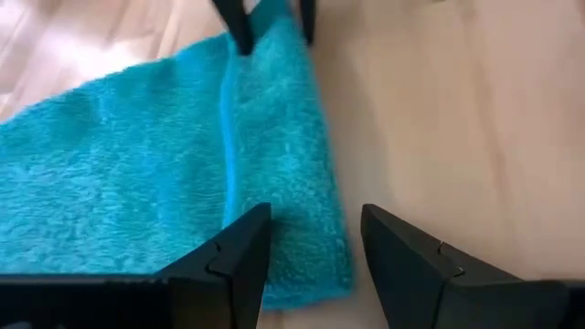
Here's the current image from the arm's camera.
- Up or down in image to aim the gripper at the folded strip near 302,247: down
